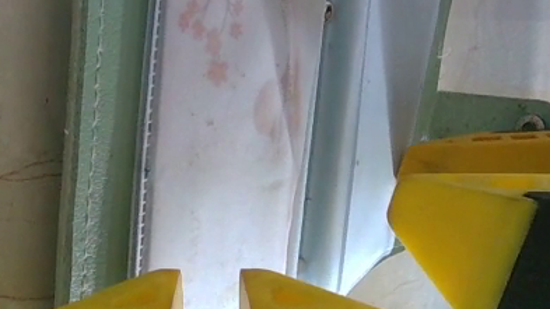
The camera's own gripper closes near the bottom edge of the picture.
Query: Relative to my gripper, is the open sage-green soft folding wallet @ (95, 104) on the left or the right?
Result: Left
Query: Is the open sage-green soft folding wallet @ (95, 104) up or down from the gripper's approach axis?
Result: Up
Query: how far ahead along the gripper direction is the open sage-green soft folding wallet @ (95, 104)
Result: ~0.8cm
